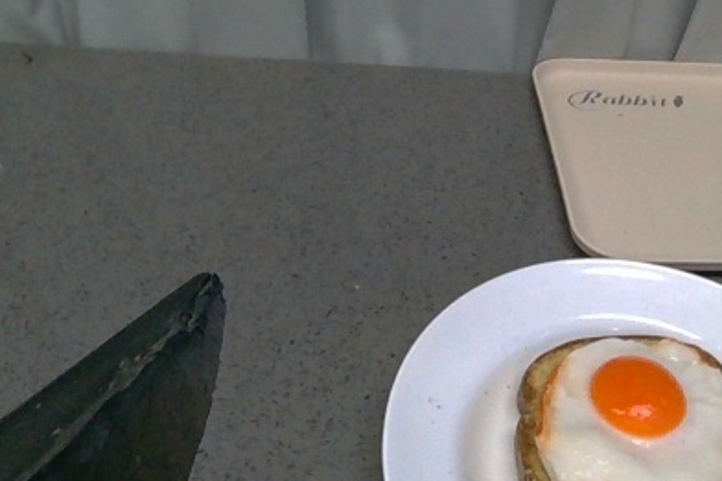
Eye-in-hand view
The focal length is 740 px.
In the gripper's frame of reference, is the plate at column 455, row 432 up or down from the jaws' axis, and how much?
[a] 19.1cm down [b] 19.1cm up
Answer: a
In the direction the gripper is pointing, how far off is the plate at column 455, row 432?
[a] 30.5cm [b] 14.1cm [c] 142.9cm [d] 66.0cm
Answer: b
